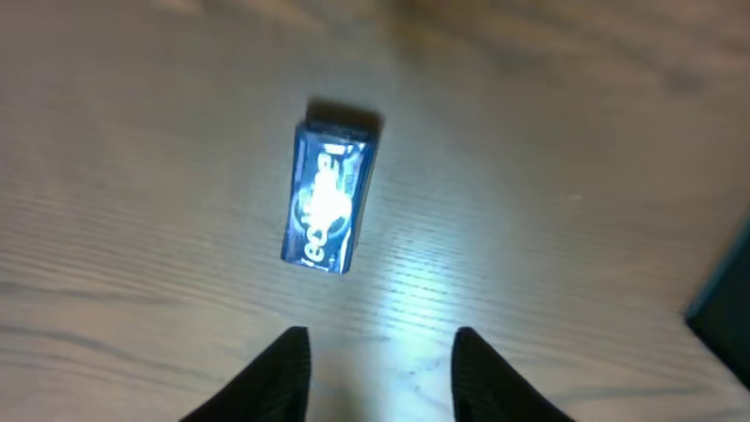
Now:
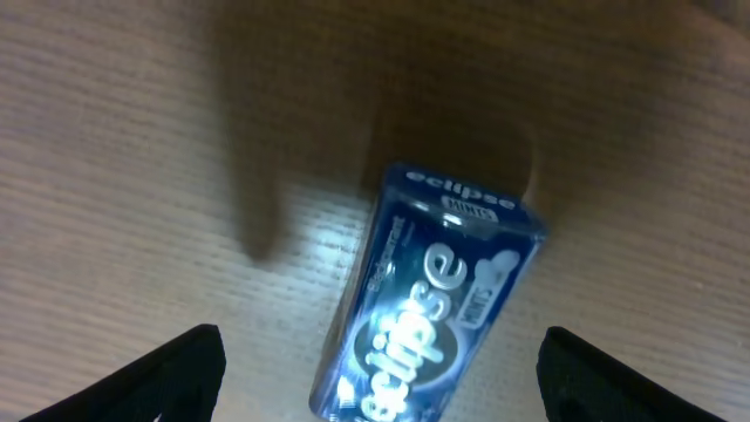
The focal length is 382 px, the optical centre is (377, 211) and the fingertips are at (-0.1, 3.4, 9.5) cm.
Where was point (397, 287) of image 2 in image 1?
[308, 177]
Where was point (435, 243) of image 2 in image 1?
[320, 152]
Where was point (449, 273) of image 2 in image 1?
[331, 168]
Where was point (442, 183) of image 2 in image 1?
[328, 126]
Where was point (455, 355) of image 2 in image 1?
[346, 213]
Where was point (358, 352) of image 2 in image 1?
[296, 216]
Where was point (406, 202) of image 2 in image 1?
[304, 134]
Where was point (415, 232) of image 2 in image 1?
[311, 148]
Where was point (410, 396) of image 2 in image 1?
[328, 242]
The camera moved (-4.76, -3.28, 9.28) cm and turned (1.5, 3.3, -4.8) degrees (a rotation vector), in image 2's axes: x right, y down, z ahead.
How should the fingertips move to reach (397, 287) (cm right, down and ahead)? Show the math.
Same point in image 1: (308, 177)
Lens distortion: small
Without the rotation = (308, 177) rotated by (-1.5, -3.3, 4.8) degrees = (288, 180)
Parallax in x = 288 - 397 = -109 px
Pixels from centre = 288 - 377 = -89 px
Depth = (focal length * move right - pixels from centre * move ahead) / parallax = (382 * (-4.76) - (-89) * 9.28) / (-109) = (-1818.32 - (-825.92)) / (-109) = -992.4 / (-109) = 9.1 cm
Right of the camera = (x - centre x) * depth / focal length = (397 - 377) * 9.1 / 382 = 0.5 cm
Down from the camera = (y - centre y) * depth / focal length = (287 - 211) * 9.1 / 382 = 1.8 cm
From the fingertips = (right, down, depth) - fingertips = (0.5, 1.8, 9.1) - (-0.1, 3.4, 9.5) = (0.6, -1.6, -0.4) cm
Between the fingers? maybe
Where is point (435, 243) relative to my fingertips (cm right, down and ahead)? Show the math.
Same point in image 1: (320, 152)
Lens distortion: small
Without the rotation = (320, 152) rotated by (-1.5, -3.3, 4.8) degrees = (302, 156)
Parallax in x = 302 - 435 = -133 px
Pixels from centre = 302 - 377 = -75 px
Depth = (focal length * move right - pixels from centre * move ahead) / parallax = (382 * (-4.76) - (-75) * 9.28) / (-133) = (-1818.32 - (-696)) / (-133) = -1122.32 / (-133) = 8.4 cm
Right of the camera = (x - centre x) * depth / focal length = (435 - 377) * 8.4 / 382 = 1.3 cm
Down from the camera = (y - centre y) * depth / focal length = (243 - 211) * 8.4 / 382 = 0.7 cm
From the fingertips = (right, down, depth) - fingertips = (1.3, 0.7, 8.4) - (-0.1, 3.4, 9.5) = (1.4, -2.7, -1.1) cm
Between the fingers? no
